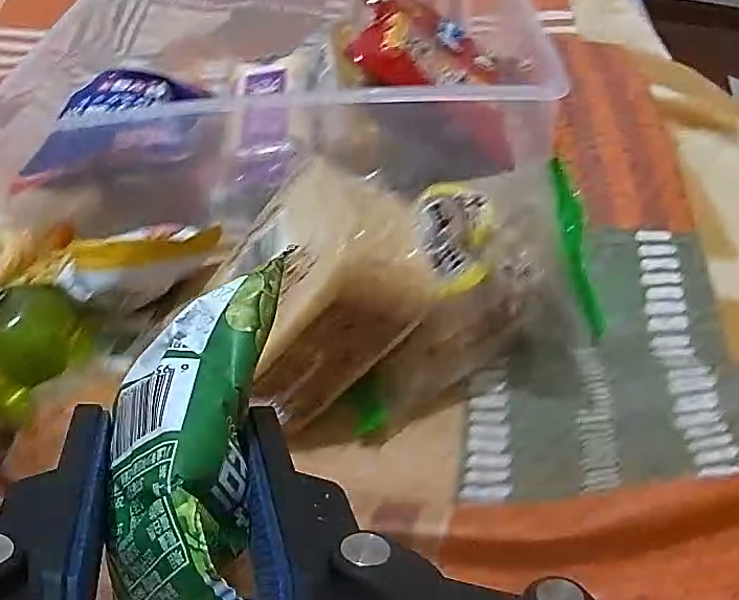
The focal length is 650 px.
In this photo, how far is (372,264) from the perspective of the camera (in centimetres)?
16.9

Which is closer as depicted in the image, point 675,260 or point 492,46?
point 675,260

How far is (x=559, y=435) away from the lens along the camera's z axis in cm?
19.3

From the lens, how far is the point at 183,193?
257mm

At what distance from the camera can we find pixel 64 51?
310 millimetres

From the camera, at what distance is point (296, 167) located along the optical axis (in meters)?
0.242

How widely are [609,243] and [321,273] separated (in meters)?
0.139

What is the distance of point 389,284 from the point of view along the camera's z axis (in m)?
0.173

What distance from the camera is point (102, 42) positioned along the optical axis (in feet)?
1.146

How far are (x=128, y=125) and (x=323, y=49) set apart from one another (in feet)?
0.445

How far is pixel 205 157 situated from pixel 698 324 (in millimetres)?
199

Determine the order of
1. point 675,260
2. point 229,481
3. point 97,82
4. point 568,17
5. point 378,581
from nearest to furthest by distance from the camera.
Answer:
point 378,581 → point 229,481 → point 675,260 → point 97,82 → point 568,17

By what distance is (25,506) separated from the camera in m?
0.078

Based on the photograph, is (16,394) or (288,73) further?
(288,73)

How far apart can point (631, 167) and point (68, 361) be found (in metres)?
0.250

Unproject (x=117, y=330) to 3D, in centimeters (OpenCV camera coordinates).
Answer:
(-9.6, 1.2, 23.6)

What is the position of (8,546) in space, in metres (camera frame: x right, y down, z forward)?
(-0.043, 0.032, 0.067)

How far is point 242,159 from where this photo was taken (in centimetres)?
24.1

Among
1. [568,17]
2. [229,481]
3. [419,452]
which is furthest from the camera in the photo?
[568,17]

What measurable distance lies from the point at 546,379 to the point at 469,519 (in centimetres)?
6.2

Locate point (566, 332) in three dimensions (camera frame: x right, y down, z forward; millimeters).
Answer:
(61, 10, 191)

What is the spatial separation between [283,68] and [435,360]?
0.663 ft

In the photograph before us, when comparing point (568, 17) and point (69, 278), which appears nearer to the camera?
point (69, 278)
